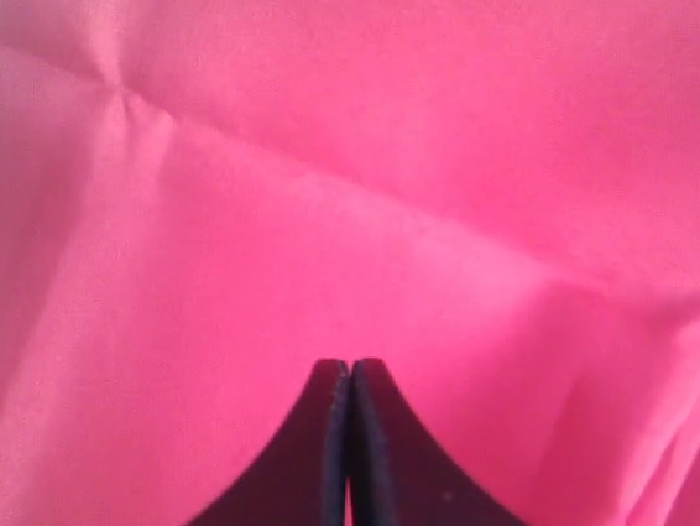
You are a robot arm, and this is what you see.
Question: Pixel x=388, y=449 is how far from pixel x=473, y=108? Answer in centimeters. A rough figure will do.
Answer: 13 centimeters

Question: What distance separates pixel x=455, y=157 from the camera? Answer in centimeters. A rough figure will do.
Answer: 19 centimeters

Question: In this picture, how far from the camera is pixel x=412, y=88? Answer in centimeters. A rough figure will do.
Answer: 19 centimeters

Question: what's the real distance pixel x=647, y=452 to pixel x=412, y=88
Answer in centimeters. A rough figure will do.
Answer: 13 centimeters

